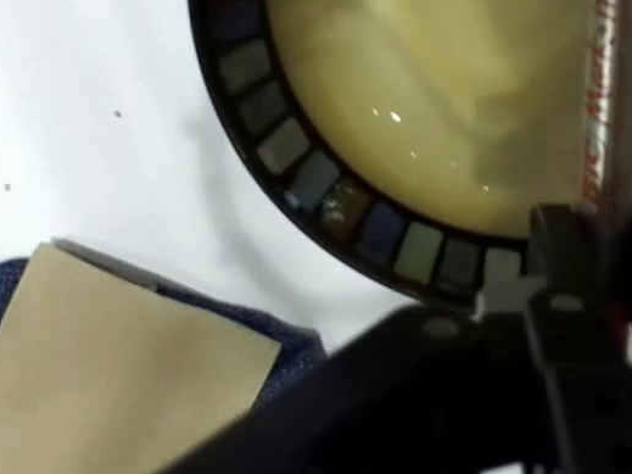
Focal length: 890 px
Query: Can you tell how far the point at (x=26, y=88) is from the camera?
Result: 33.9cm.
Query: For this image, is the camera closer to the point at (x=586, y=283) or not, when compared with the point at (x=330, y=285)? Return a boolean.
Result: True
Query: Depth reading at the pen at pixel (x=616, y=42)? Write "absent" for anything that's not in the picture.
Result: 15.3cm.
